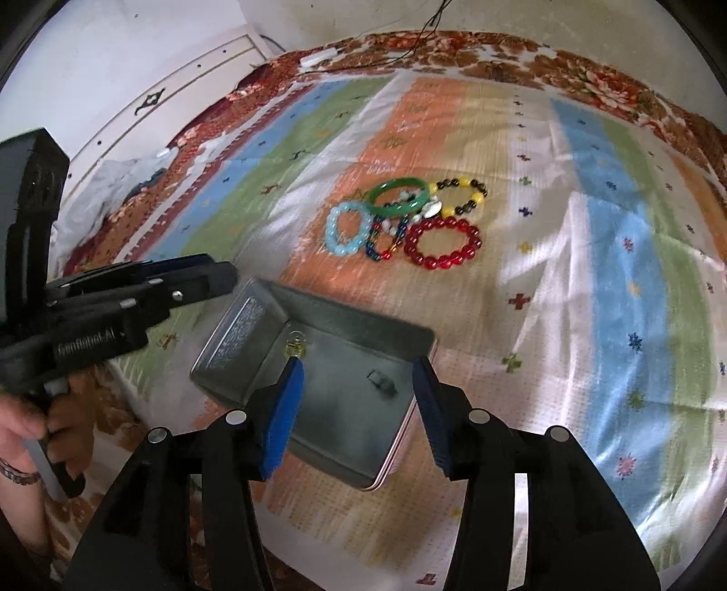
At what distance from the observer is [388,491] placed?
0.512 feet

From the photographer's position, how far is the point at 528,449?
0.205 feet

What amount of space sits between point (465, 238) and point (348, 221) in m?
0.126

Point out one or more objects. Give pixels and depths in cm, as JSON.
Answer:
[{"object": "open tin", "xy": [346, 409], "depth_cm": 19.5}]

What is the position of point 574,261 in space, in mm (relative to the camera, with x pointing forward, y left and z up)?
(215, -208, 36)

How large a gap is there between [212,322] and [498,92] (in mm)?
663

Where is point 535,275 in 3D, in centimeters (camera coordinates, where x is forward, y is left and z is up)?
(21.7, -15.6, 2.0)

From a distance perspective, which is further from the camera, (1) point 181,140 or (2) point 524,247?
(1) point 181,140

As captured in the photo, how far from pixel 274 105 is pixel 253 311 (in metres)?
0.669

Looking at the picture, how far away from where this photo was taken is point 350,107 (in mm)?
470

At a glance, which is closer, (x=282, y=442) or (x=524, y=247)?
(x=282, y=442)

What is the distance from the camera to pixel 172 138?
653 millimetres

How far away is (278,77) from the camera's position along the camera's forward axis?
72.9cm

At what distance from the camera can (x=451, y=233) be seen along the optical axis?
26.3cm

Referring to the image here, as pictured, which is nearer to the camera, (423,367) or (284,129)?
(423,367)

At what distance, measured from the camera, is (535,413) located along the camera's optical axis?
6.11 inches

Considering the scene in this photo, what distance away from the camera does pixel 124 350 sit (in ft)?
0.223

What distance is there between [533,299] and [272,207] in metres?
0.317
